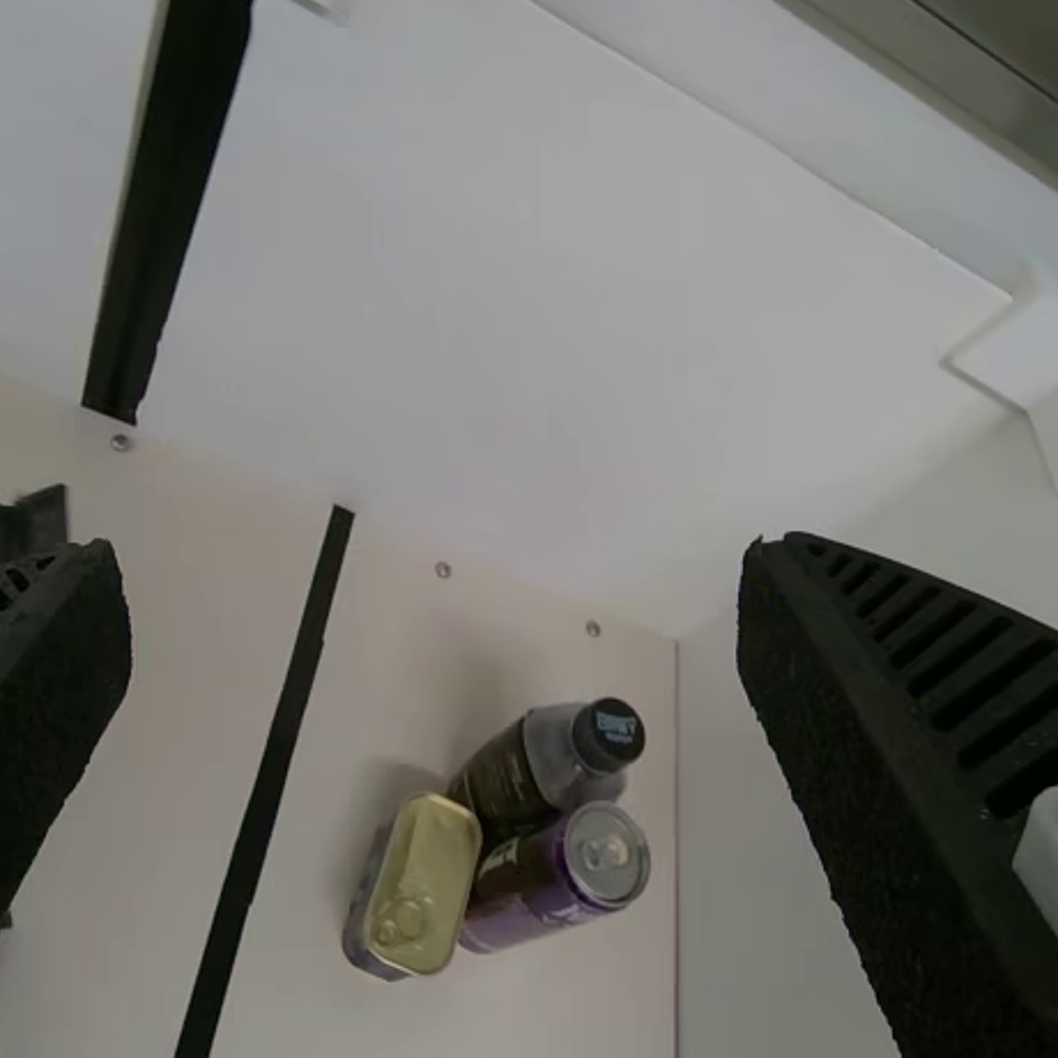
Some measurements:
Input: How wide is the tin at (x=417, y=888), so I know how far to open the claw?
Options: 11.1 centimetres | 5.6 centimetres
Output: 5.6 centimetres
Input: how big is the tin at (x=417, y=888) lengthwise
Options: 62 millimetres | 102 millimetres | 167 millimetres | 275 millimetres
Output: 102 millimetres
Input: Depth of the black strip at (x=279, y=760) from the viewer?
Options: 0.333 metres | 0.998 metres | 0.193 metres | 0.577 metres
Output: 0.577 metres
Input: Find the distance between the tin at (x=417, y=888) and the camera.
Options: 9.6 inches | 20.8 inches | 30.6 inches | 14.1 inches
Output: 20.8 inches
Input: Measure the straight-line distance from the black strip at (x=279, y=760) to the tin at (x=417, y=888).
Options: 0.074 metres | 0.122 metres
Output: 0.122 metres
